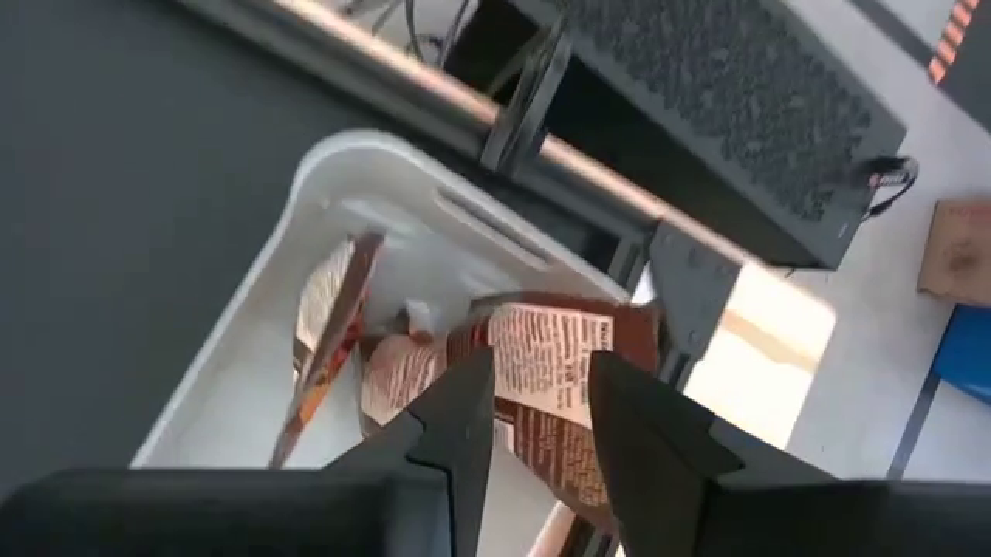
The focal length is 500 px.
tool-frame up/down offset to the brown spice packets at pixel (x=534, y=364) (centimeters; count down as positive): 4
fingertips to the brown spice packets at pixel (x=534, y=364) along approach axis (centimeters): 7
